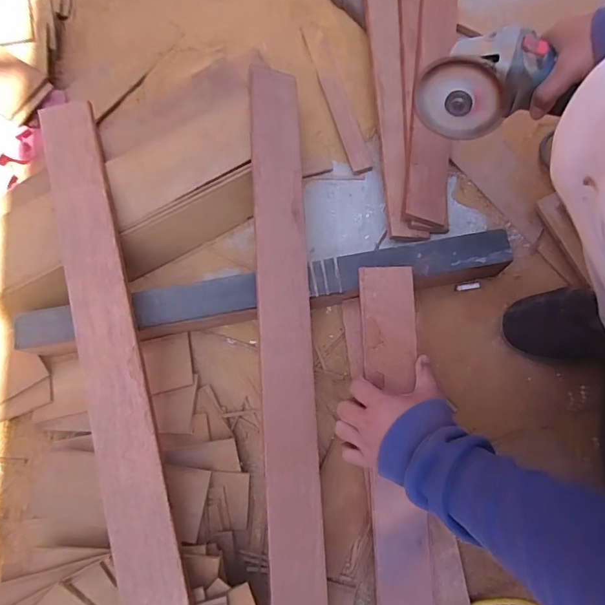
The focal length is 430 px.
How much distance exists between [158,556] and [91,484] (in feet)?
0.503

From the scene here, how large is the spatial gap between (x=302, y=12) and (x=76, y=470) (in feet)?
2.407

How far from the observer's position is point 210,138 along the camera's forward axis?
60.0 centimetres

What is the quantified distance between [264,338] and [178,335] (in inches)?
6.32

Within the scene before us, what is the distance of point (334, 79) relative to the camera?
69.3 cm

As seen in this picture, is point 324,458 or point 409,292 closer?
point 409,292

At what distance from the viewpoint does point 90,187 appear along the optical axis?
578 mm

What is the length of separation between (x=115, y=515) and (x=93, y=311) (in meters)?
0.227

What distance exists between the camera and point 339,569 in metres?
0.518

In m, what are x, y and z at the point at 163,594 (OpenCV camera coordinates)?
(-0.136, 0.290, 0.422)

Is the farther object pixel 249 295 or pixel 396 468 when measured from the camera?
pixel 249 295

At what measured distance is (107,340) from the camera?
20.39 inches

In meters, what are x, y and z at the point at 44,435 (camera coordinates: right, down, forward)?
(-0.346, 0.184, 0.617)

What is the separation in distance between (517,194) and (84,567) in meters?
0.728

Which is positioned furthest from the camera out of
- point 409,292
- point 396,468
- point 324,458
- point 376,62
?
point 376,62

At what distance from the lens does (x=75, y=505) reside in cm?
52.0

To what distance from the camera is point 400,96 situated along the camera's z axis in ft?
2.142

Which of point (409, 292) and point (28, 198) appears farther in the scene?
point (28, 198)

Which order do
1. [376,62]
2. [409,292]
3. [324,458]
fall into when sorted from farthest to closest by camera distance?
[376,62]
[324,458]
[409,292]

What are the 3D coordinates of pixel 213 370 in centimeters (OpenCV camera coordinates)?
(-11.9, 9.6, 61.0)

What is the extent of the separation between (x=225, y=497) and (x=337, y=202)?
17.42 inches

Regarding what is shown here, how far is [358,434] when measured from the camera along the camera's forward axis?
0.451 m

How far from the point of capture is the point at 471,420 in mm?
554
